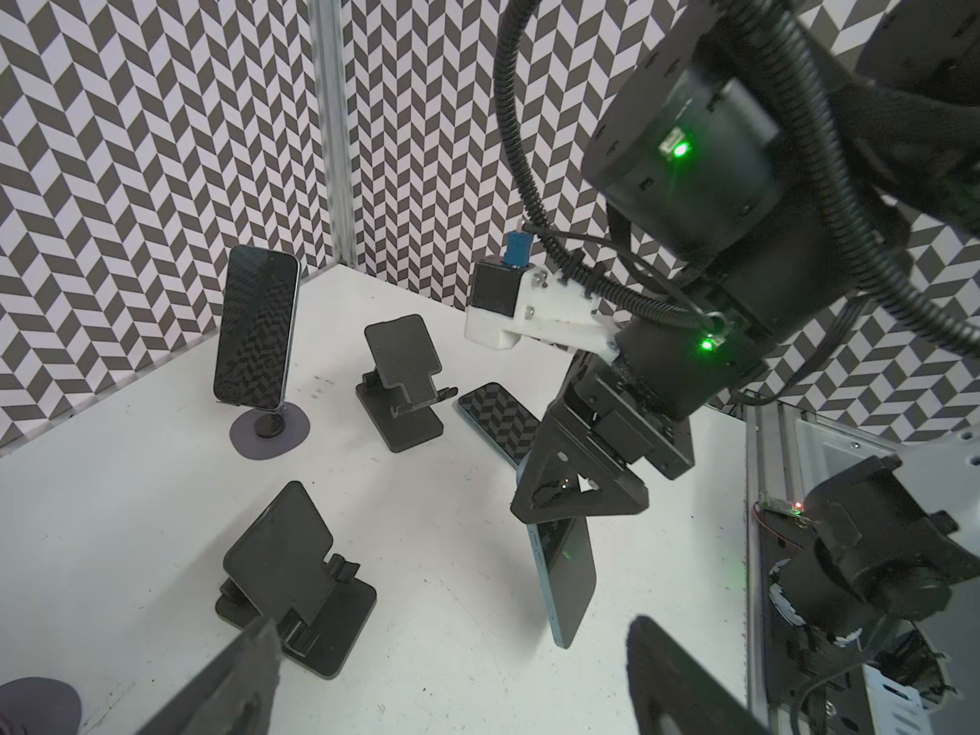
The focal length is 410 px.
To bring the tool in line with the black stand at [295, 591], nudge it left.
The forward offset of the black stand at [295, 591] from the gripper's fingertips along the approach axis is six inches.
